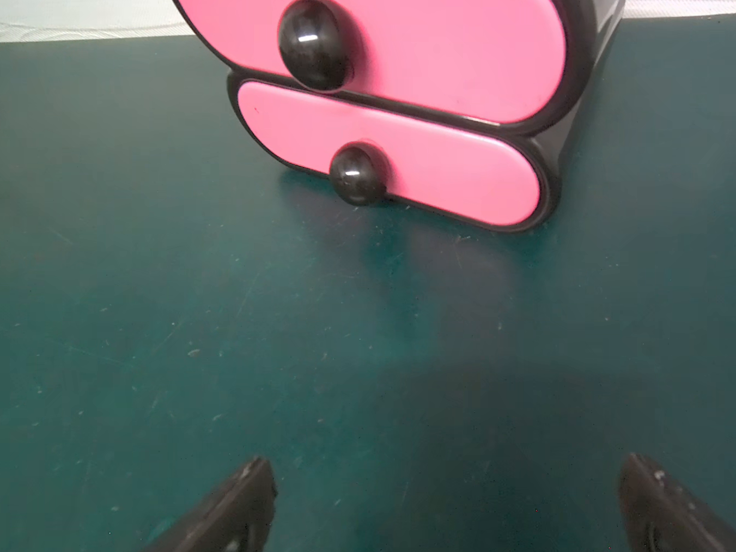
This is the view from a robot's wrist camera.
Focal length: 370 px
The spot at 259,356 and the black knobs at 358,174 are 9.6 centimetres apart.
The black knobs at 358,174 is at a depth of 18.7 centimetres.
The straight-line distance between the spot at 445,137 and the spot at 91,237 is 22.8 centimetres.
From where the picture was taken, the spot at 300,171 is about 25.3 centimetres away.
